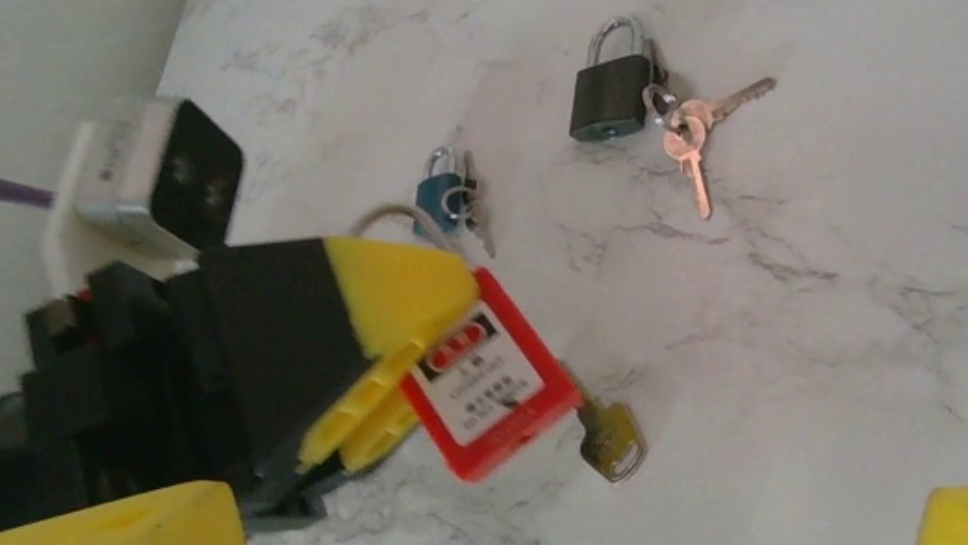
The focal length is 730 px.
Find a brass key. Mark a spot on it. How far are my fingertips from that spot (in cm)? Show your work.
Where the fingertips would meet: at (579, 523), depth: about 9.3 cm
Brass key: at (611, 440), depth: about 24.3 cm
Ahead = object depth - fingertip depth = 24.3 - 9.3 = 15.0 cm
Right of the fingertips: about 1.2 cm
Down from the fingertips: about 3.0 cm
Distance = sqrt(ahead^2 + right^2 + down^2) = sqrt(15.0^2 + 1.2^2 + 3.0^2) = 15.3 cm
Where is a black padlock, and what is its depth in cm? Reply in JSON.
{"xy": [612, 97], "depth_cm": 27.5}
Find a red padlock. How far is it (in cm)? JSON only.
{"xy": [479, 388], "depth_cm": 19.3}
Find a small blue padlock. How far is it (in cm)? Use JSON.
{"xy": [440, 191], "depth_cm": 33.0}
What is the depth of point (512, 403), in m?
0.190
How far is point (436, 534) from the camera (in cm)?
28.5
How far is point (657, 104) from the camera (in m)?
0.270
